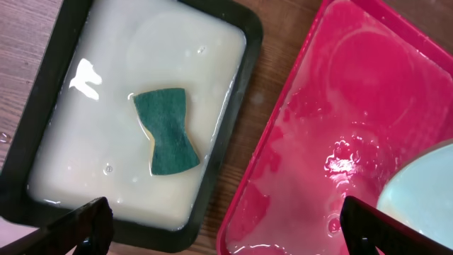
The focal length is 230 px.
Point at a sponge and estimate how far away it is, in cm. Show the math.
Pixel: (159, 103)
Edges: (158, 90), (175, 173)
Size in the image = √((175 - 158)² + (173 - 90)²) = 85 px
True size ≈ 9.6 cm
Distance = focal length · true size / size in the image = 230 · 9.6 / 85 = 26.0 cm
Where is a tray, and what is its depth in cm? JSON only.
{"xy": [24, 212], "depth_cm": 22.8}
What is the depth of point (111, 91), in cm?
24.8
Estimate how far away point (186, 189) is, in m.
0.272
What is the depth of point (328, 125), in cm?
31.4
